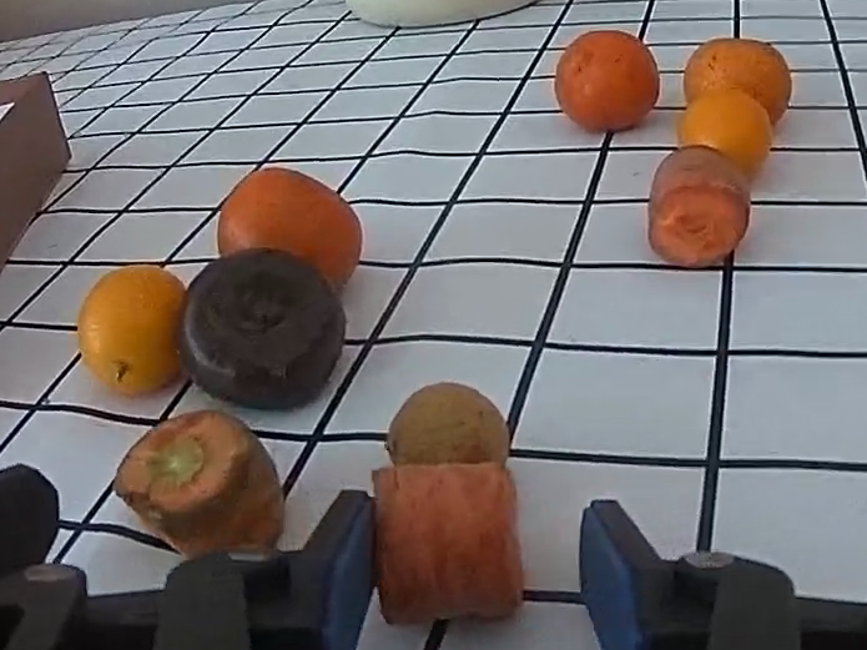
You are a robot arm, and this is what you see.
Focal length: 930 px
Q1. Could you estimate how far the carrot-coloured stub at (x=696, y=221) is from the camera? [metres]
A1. Its depth is about 0.248 metres.

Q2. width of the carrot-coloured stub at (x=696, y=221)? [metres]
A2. Roughly 0.027 metres.

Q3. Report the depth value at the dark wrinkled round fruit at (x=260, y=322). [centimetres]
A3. I'd say 22.5 centimetres.

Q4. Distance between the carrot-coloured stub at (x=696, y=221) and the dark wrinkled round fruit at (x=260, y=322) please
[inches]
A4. Straight line: 4.6 inches.

